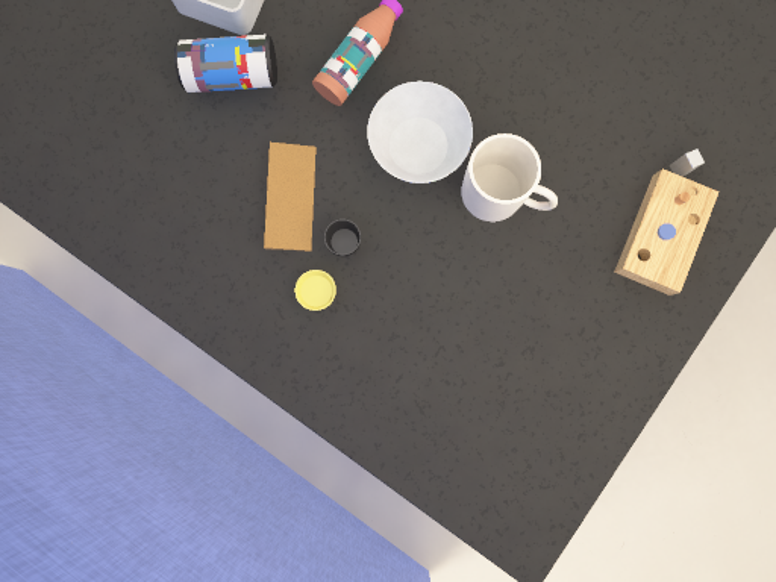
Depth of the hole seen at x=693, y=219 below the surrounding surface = 1.0 centimetres
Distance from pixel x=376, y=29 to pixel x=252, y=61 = 16.7 centimetres
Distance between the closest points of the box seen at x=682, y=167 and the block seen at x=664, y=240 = 0.8 centimetres
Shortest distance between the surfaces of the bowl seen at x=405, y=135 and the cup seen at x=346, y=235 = 7.7 centimetres
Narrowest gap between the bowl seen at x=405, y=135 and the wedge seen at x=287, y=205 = 8.6 centimetres
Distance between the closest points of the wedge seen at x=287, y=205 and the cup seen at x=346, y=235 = 2.4 centimetres
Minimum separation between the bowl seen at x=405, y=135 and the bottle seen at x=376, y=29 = 5.1 centimetres
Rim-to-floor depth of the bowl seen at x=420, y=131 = 5.2 centimetres
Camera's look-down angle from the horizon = 83 deg
